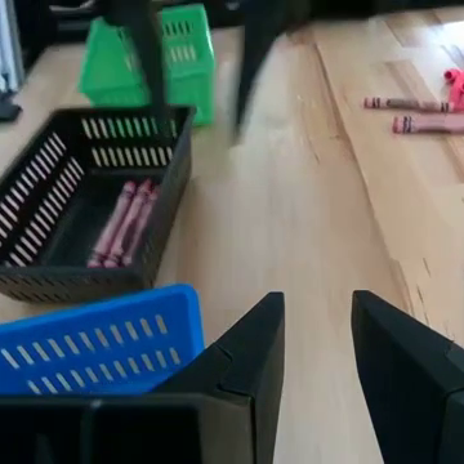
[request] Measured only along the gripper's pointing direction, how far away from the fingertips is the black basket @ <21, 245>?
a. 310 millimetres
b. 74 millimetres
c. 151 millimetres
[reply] c
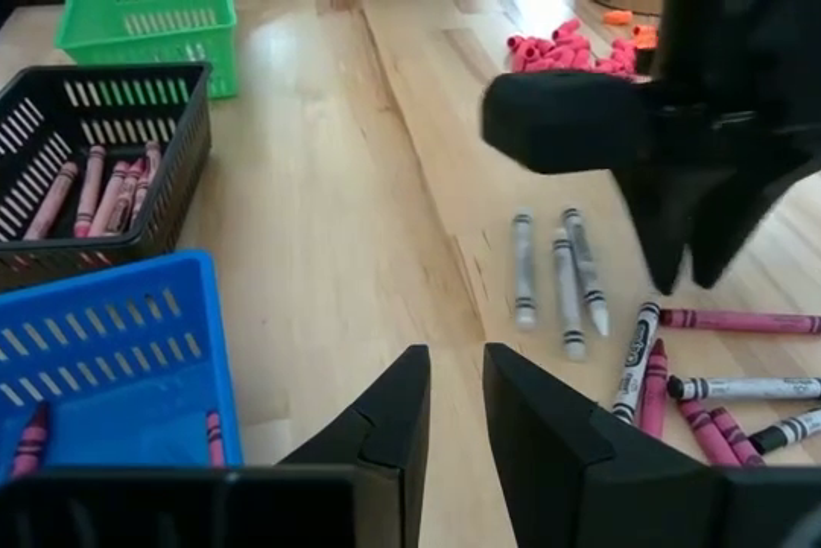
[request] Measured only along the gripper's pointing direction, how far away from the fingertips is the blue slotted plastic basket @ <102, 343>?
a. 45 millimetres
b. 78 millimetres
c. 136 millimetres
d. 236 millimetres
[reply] b
